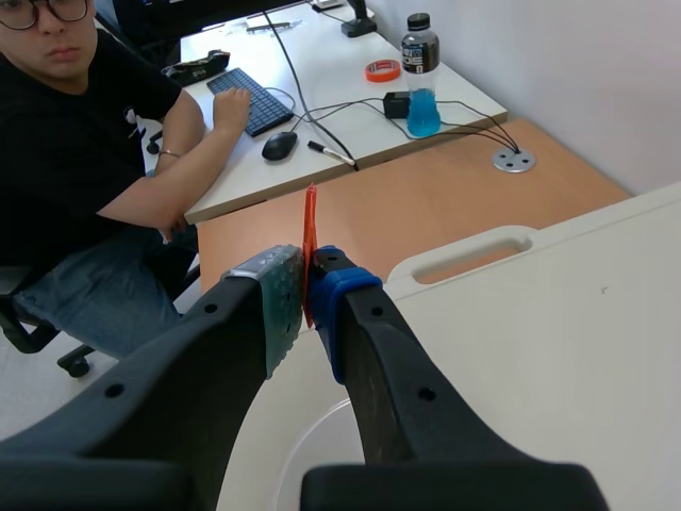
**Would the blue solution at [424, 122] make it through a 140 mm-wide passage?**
yes

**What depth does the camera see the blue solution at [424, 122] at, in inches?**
~33.4 in

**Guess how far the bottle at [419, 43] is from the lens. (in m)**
~0.727 m

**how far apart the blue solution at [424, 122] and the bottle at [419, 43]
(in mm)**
~163 mm

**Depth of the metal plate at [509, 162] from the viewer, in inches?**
~30.0 in

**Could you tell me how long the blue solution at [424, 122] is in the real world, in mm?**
~90 mm

